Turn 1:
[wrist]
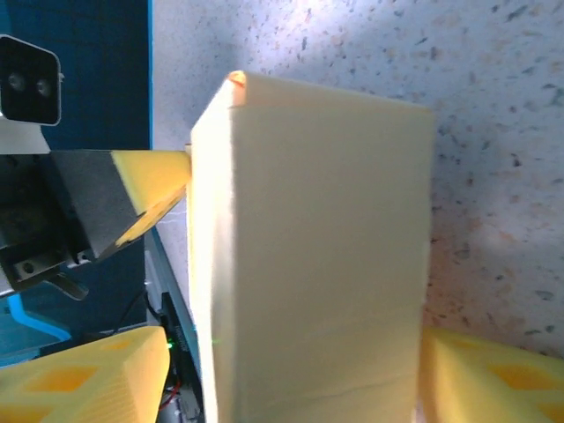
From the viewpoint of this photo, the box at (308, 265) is 0.07 meters away.
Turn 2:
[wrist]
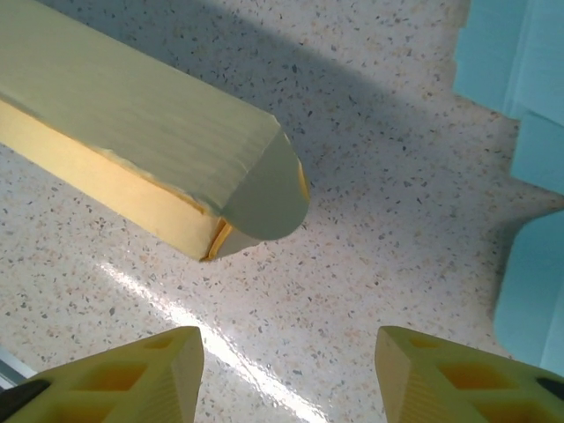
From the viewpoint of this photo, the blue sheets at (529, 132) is 0.18 meters away.
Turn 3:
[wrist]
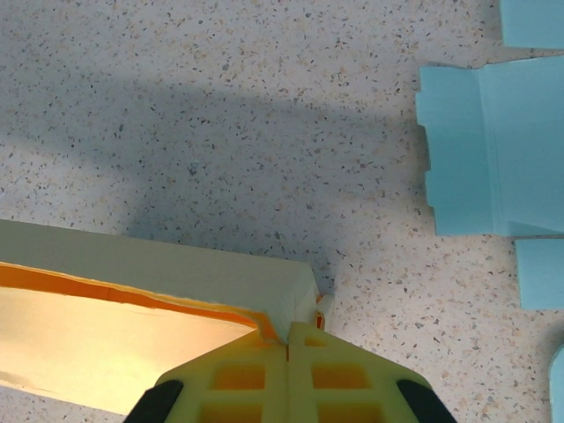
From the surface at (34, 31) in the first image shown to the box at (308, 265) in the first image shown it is 0.60 meters.
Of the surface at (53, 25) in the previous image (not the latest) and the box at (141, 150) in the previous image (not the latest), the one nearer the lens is the box at (141, 150) in the previous image (not the latest).
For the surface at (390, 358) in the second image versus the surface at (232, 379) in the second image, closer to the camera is the surface at (390, 358) in the second image.
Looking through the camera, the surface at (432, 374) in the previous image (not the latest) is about 0.06 meters away.
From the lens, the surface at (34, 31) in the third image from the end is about 0.48 meters away.
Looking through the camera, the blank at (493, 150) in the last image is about 0.19 meters away.
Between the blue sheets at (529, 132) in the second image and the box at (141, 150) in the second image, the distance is 0.19 meters.
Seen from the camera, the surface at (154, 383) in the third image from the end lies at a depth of 0.09 meters.
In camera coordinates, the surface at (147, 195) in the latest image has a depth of 0.23 meters.
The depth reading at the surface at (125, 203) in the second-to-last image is 0.11 meters.
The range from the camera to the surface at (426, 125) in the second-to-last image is 0.20 meters.
